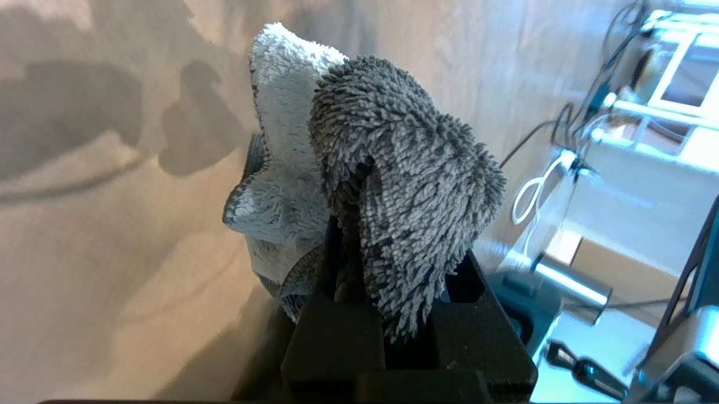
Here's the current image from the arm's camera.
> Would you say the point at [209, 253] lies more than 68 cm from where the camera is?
no
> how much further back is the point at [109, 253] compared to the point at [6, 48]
9.2 cm
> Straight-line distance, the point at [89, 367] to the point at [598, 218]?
166.6 cm
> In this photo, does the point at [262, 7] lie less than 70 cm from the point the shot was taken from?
yes
